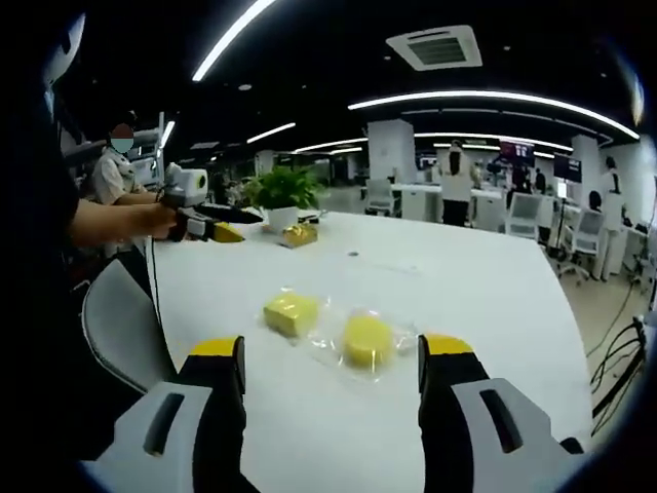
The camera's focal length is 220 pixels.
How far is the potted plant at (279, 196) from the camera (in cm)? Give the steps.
Physical span ~ 26.3 cm
Edge pixels: (263, 209), (309, 173)
Apparent span = sqrt((309 - 263)**2 + (209 - 173)**2) = 58 px
Distance = focal length * physical span / apparent span = 220 * 26.3 / 58 = 99.8 cm
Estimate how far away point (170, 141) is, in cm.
365.3
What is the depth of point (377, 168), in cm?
529.9
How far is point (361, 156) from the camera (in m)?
5.329
